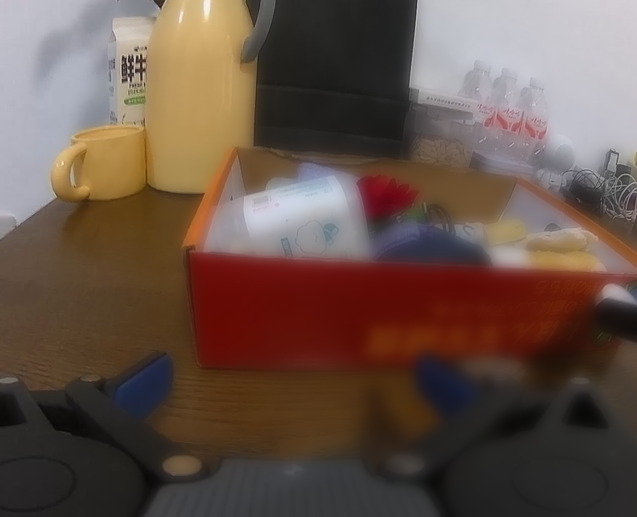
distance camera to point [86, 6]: 49.8 centimeters
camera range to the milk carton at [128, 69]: 42.0 centimeters
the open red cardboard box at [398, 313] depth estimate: 18.2 centimeters
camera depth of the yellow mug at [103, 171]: 37.7 centimeters
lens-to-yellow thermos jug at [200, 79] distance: 36.9 centimeters
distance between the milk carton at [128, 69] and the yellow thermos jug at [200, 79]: 14.7 centimeters
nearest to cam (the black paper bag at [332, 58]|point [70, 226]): point [70, 226]
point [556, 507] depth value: 4.2 centimeters
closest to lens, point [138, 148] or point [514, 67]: point [138, 148]
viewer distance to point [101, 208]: 37.3 centimeters
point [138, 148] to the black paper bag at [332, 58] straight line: 30.1 centimeters
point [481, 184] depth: 39.8 centimeters
